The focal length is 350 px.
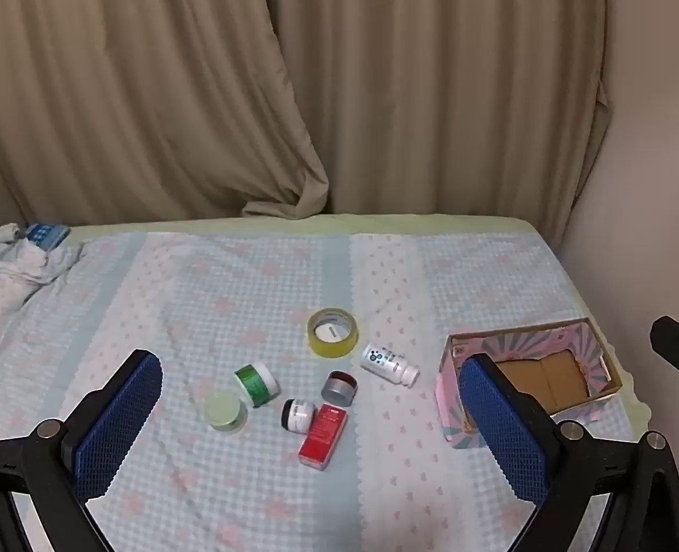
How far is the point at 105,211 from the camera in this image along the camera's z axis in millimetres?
938

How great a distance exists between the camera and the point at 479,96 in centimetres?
76.4

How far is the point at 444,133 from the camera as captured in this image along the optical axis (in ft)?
2.817

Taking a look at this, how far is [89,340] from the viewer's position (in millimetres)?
663

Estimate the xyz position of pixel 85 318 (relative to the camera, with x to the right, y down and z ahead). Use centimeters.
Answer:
(-62.8, 11.3, 71.6)

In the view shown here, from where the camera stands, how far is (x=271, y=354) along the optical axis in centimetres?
67.7

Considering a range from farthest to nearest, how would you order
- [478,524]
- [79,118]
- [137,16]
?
[79,118] → [137,16] → [478,524]

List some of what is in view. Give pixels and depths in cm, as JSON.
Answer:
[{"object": "green-labelled jar", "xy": [257, 384], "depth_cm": 54.9}, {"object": "red box", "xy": [323, 436], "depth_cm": 49.4}, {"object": "tape roll", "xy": [333, 332], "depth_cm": 71.4}, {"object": "white bottle", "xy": [388, 364], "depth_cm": 62.2}, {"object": "open cardboard box", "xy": [536, 380], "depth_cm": 56.6}, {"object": "silver-and-red tin", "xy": [339, 387], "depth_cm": 57.8}]

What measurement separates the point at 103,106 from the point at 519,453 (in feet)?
3.344

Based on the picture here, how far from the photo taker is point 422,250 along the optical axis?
2.969 feet

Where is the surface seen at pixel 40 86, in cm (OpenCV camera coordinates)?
(-78.2, -50.1, 58.4)

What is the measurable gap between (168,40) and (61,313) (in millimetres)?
740

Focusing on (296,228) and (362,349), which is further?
(296,228)

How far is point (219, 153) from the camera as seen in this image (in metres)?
0.833

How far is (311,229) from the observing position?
0.996 meters

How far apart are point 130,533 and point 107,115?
93.8cm

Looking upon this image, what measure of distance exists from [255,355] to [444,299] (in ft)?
1.384

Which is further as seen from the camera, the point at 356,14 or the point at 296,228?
the point at 296,228
